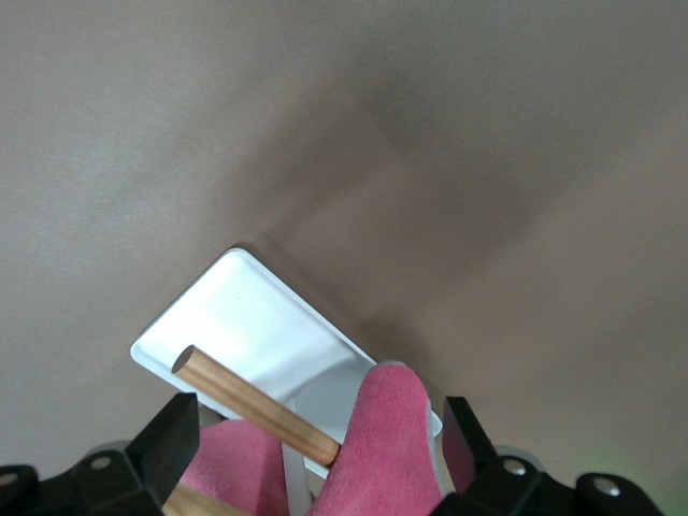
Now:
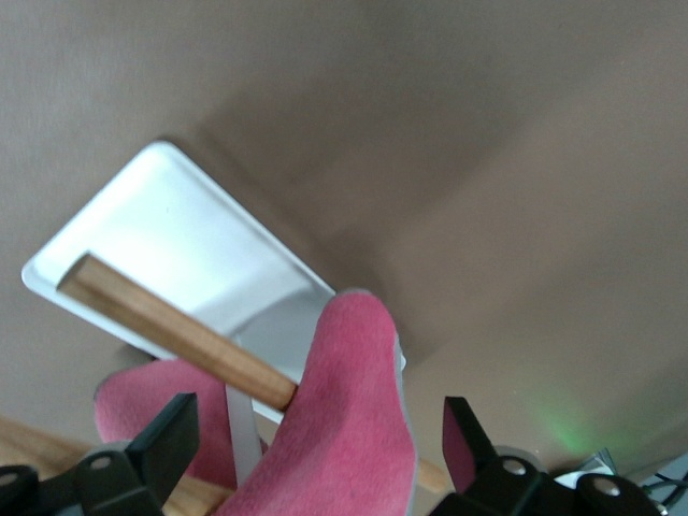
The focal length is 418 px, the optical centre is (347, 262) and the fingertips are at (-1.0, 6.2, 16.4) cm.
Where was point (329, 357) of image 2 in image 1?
[367, 421]
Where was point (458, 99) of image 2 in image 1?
[473, 200]
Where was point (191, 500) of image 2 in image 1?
out of view
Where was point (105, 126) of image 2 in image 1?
[196, 238]
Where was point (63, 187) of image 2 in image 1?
[164, 284]
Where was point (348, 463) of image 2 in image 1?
[383, 515]
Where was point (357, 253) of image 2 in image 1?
[394, 328]
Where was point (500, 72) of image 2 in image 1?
[508, 177]
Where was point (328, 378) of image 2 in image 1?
[366, 440]
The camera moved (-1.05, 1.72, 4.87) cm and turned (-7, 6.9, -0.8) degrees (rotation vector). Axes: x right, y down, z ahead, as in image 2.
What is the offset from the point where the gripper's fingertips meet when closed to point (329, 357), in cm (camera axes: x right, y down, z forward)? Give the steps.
Match in image 1: (367, 421)
Lens distortion: small
With the camera's turn undone = (367, 421) rotated by (7, -6.9, 0.8) degrees = (315, 365)
Shift in x = 315 − 329 = -14 px
Pixels from centre = 315 − 347 = -32 px
Depth = (focal length × move right − pixels from centre × move ahead) / shift = (418 × (-1.05) − (-32) × 4.87) / (-14) = (-438.9 − (-155.84)) / (-14) = -283.06 / (-14) = 20.2 cm
Right of the camera = (x − centre x) × depth / focal length = (329 − 347) × 20.2 / 418 = -0.9 cm
Down from the camera = (y − centre y) × depth / focal length = (357 − 262) × 20.2 / 418 = 4.6 cm
Offset = (right, down, depth) − fingertips = (-0.9, 4.6, 20.2) − (-1.0, 6.2, 16.4) = (0.1, -1.6, 3.8) cm
Between the fingers? no
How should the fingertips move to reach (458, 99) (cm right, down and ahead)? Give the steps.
Match in image 1: (473, 200)
Lens distortion: small
With the camera's turn undone = (473, 200) rotated by (7, -6.9, 0.8) degrees = (423, 151)
Shift in y = 151 − 99 = 52 px
Pixels from centre = 151 − 262 = -111 px
Depth = (focal length × move down − pixels from centre × move ahead) / shift = (418 × 1.72 − (-111) × 4.87) / 52 = (718.96 − (-540.57)) / 52 = 1259.53 / 52 = 24.2 cm
Right of the camera = (x − centre x) × depth / focal length = (458 − 347) × 24.2 / 418 = 6.4 cm
Down from the camera = (y − centre y) × depth / focal length = (99 − 262) × 24.2 / 418 = -9.4 cm
Offset = (right, down, depth) − fingertips = (6.4, -9.4, 24.2) − (-1.0, 6.2, 16.4) = (7.4, -15.6, 7.8) cm
Between the fingers? no
